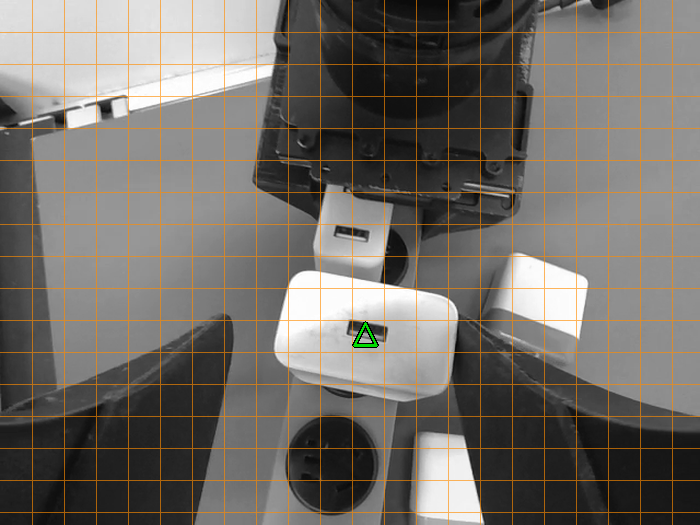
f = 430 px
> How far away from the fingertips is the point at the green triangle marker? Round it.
2 centimeters
